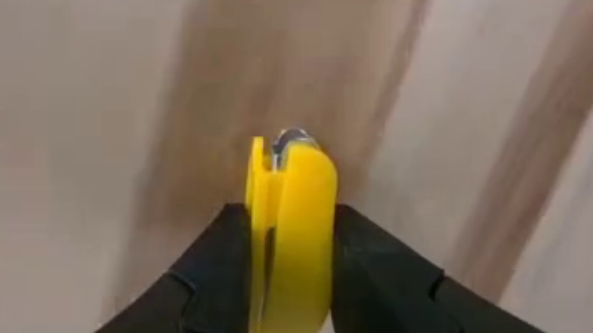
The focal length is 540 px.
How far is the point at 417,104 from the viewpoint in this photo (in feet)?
0.38

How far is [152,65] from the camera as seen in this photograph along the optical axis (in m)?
0.10

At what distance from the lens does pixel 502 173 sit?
12.5cm

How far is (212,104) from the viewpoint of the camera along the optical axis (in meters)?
0.10

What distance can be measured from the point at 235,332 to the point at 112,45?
0.06 meters

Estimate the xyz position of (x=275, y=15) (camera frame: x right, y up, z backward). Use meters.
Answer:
(-0.004, 0.029, -0.102)

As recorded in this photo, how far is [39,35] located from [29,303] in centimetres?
5.6

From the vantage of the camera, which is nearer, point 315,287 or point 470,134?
point 315,287

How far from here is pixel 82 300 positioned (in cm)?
11.2

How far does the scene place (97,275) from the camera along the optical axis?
11.1 centimetres

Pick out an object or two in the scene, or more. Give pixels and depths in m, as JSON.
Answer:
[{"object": "small yellow staple remover", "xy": [289, 235], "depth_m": 0.093}]

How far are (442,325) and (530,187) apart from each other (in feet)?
0.24

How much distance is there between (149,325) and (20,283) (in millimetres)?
62

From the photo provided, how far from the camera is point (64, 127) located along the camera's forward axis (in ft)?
0.33

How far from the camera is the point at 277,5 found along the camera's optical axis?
0.333ft

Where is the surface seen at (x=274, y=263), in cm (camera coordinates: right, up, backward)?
(-0.4, -1.7, -9.3)

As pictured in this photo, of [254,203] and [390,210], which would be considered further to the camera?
[390,210]
